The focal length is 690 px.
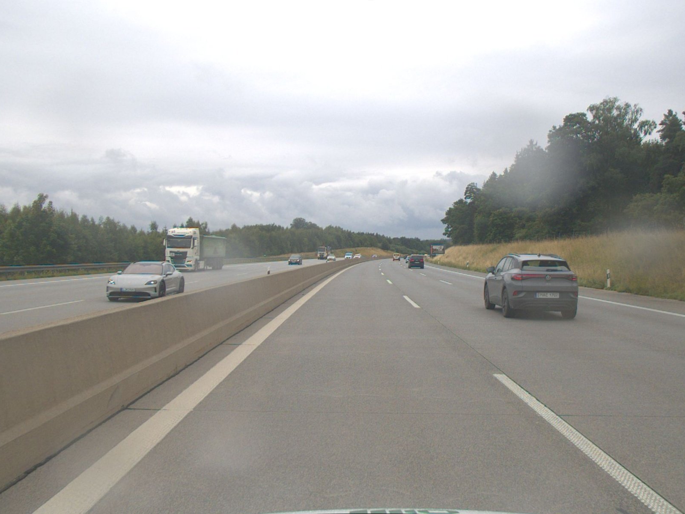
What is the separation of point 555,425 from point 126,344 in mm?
4355

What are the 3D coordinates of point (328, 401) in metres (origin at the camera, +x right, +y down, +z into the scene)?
(-0.15, 1.43, 7.15)

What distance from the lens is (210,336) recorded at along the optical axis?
10983 mm

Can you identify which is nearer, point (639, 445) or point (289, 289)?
point (639, 445)

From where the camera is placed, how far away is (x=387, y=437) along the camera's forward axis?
5.86 m

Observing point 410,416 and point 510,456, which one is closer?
point 510,456

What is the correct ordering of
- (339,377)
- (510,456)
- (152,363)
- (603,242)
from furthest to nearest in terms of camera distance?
(603,242)
(339,377)
(152,363)
(510,456)

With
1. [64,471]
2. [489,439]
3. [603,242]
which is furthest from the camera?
[603,242]

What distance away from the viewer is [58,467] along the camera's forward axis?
16.4 ft

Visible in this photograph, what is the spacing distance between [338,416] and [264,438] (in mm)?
993

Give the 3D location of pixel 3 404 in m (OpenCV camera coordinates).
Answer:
(-2.25, 0.93, 4.67)

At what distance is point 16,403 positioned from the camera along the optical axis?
4.86 metres

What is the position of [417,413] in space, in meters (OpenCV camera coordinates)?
(0.73, 1.45, 6.70)

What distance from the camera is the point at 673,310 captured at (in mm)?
20310

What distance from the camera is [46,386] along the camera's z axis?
5340 millimetres

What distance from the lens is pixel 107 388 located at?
6458mm

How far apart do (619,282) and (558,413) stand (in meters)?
31.1

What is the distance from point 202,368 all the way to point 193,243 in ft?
184

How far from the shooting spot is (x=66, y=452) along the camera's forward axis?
17.4ft

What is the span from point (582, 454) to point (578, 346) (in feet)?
22.4

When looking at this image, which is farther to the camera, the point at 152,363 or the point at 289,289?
the point at 289,289

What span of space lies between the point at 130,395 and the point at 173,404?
43 centimetres

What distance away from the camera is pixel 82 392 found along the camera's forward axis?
6.01m
